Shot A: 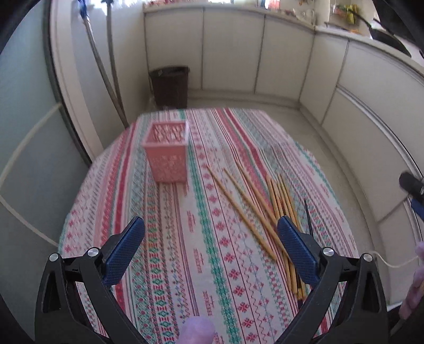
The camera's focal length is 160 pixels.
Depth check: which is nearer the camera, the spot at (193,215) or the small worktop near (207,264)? small worktop near (207,264)
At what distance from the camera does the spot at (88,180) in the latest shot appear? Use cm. 31.0
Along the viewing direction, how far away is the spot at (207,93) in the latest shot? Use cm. 115.1
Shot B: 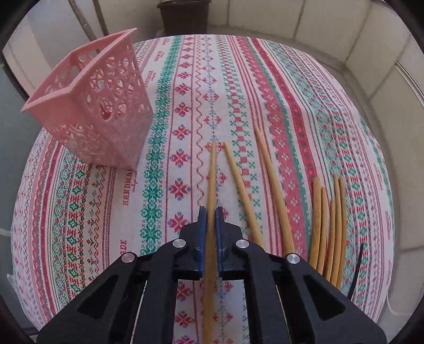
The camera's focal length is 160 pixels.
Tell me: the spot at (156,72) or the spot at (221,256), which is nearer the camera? spot at (221,256)
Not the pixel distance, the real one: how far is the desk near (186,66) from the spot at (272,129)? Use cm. 13.0
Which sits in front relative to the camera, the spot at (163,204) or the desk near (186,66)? spot at (163,204)
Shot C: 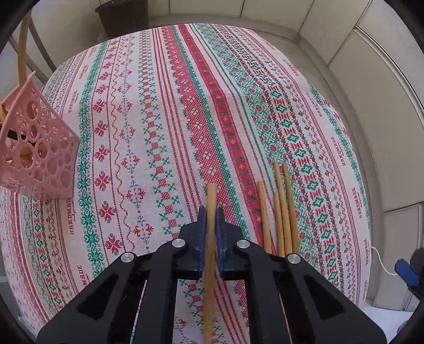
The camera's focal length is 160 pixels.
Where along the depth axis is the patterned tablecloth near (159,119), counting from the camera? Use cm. 14.4
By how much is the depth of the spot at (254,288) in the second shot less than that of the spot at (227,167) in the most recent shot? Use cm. 9.0
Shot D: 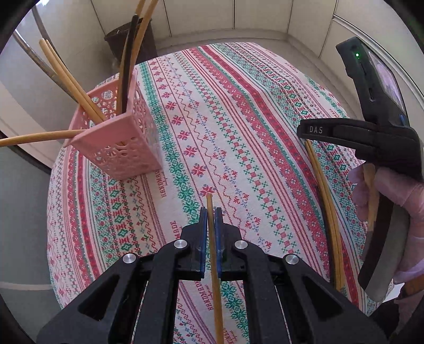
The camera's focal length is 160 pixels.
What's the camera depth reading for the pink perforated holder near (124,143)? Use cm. 13.8
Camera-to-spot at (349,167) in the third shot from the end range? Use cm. 13.0
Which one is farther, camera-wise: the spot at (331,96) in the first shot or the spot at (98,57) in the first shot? spot at (331,96) in the first shot
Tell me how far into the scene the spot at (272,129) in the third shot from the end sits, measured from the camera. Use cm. 14.1
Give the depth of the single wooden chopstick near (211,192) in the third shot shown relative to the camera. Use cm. 12.8
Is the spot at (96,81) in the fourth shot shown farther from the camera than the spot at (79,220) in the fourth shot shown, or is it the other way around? spot at (96,81) in the fourth shot shown
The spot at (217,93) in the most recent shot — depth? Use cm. 23.5
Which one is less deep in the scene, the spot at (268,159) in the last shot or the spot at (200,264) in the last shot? spot at (200,264) in the last shot
